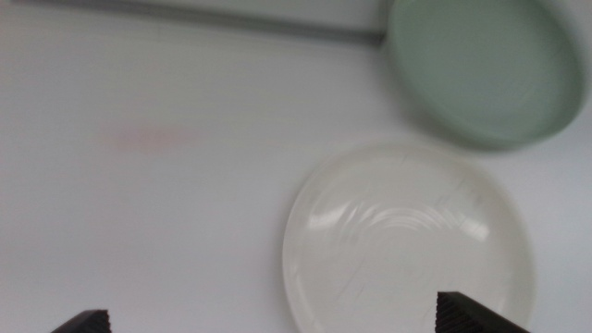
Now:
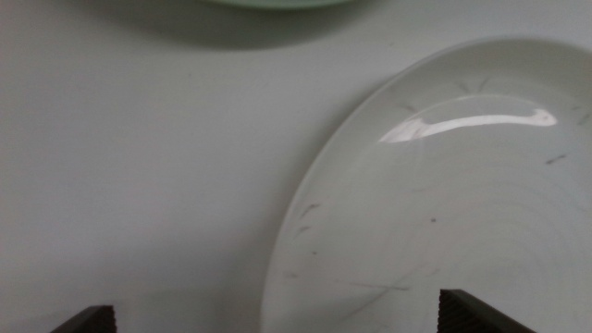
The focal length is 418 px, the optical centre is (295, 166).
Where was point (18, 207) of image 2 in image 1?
[414, 179]
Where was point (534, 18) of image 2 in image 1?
out of view
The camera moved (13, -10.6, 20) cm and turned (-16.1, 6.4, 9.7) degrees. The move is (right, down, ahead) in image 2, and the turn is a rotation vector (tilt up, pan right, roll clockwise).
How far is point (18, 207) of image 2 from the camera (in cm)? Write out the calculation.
Match in image 1: (414, 179)
Lens distortion: small
Corrected for the turn = (414, 179) rotated by (16.1, -6.4, -9.7) degrees = (359, 44)
Shift in x = 359 − 18 = 341 px
Pixels from centre = 359 − 295 = 64 px
Depth = (focal length × move right − pixels from centre × move ahead) / shift = (418 × 13 − 64 × 20) / 341 = (5434 − 1280) / 341 = 4154 / 341 = 12.2 cm
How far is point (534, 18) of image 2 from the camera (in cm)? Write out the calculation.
Match in image 1: out of view, so can't triangulate
Estimated depth ≈ 15.7 cm
